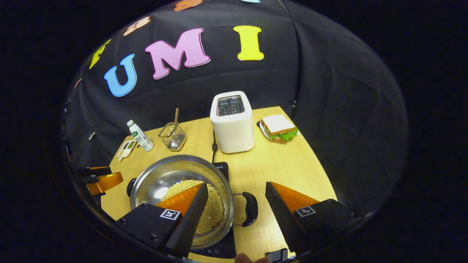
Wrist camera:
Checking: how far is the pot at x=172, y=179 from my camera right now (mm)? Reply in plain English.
The camera sees the pot at x=172, y=179 at a depth of 238 millimeters.
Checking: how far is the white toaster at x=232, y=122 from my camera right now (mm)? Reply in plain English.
The camera sees the white toaster at x=232, y=122 at a depth of 313 millimeters.
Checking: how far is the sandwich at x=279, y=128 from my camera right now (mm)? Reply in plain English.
The camera sees the sandwich at x=279, y=128 at a depth of 393 millimeters.
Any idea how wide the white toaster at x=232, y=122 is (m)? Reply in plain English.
The physical width of the white toaster at x=232, y=122 comes out to 0.115 meters.
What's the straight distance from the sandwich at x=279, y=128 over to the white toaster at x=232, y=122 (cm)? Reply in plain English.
The Euclidean distance from the sandwich at x=279, y=128 to the white toaster at x=232, y=122 measures 18.4 centimeters.
